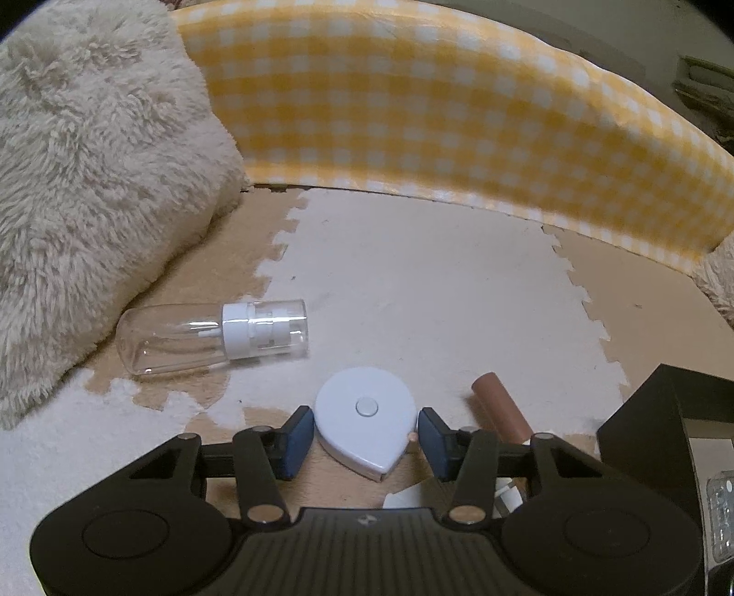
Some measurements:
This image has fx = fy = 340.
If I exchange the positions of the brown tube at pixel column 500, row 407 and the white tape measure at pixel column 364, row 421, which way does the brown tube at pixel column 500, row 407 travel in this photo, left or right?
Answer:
left
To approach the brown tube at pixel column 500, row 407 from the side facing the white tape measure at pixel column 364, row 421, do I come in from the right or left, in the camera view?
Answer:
left
